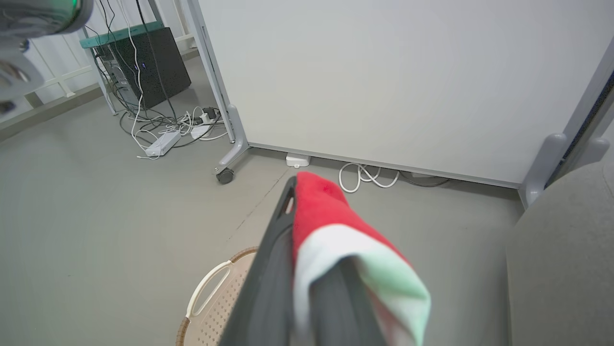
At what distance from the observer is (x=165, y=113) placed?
1621 mm

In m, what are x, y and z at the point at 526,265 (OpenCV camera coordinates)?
(0.346, 0.146, 0.347)

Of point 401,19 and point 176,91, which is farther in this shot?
point 176,91

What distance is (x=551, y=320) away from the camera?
25.5 cm

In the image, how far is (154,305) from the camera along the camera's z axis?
56.1 centimetres

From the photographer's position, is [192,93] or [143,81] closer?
[143,81]

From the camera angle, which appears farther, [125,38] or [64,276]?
[125,38]

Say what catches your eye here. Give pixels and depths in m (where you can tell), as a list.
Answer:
- clothing (322, 206)
- basket (216, 297): 0.442 m

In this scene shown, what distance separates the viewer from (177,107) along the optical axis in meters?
1.70

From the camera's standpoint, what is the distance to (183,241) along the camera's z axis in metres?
0.71

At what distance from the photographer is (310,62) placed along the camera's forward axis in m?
0.65

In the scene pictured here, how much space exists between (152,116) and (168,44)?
2.132ft

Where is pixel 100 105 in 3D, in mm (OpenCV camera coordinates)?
(-1799, -593, 2002)

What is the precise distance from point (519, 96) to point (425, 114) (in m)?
0.19

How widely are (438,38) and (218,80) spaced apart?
68.9 cm

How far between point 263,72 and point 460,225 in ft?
2.39

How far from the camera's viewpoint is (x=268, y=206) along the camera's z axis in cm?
77.1

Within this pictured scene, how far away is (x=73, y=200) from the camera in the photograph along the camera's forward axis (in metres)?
0.95
